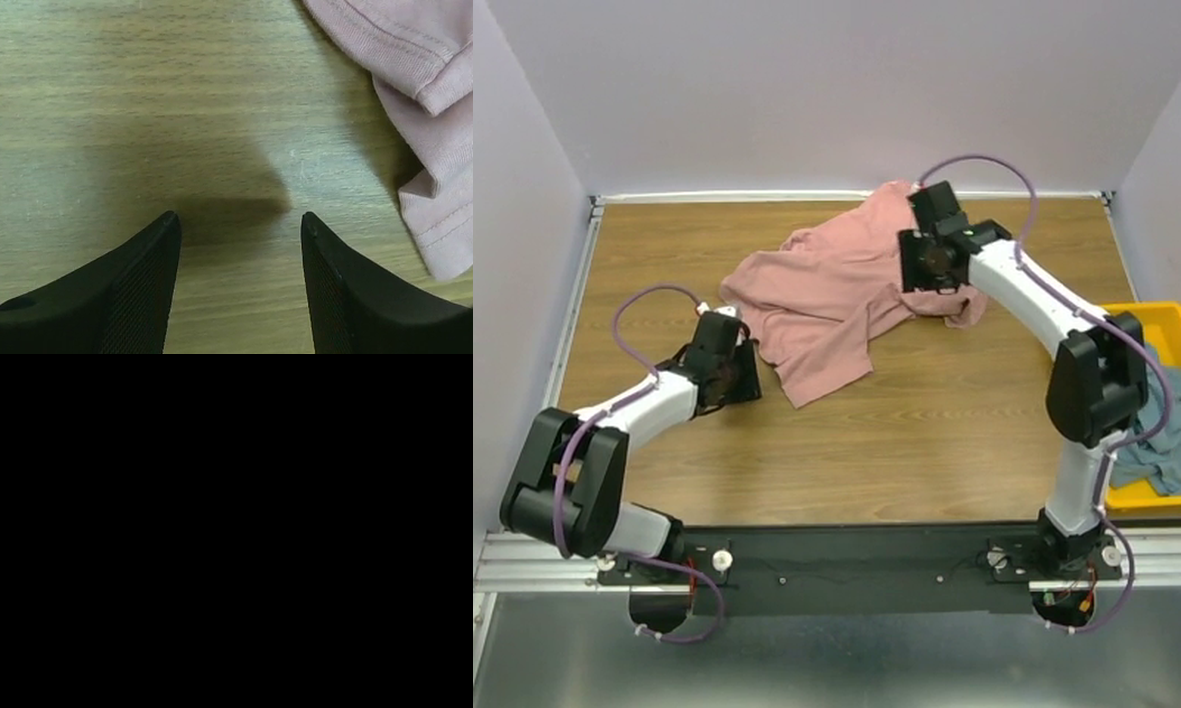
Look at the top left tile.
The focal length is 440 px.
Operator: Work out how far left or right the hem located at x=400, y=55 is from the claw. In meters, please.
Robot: right by 0.049
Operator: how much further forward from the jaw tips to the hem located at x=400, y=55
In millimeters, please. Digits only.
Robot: 28
